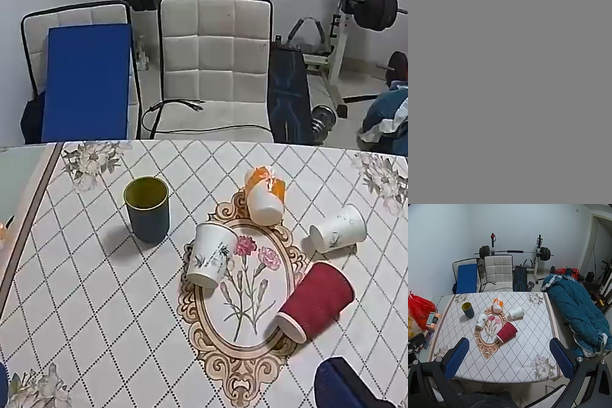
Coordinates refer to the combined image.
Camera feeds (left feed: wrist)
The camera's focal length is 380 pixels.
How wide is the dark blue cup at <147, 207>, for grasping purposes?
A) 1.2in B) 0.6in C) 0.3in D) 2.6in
D)
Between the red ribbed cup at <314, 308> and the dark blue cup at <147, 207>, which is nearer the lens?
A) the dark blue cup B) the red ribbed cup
B)
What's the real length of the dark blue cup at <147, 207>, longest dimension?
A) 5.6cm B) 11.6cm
B)
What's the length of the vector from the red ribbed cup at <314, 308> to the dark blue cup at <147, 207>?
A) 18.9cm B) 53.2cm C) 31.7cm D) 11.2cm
C)
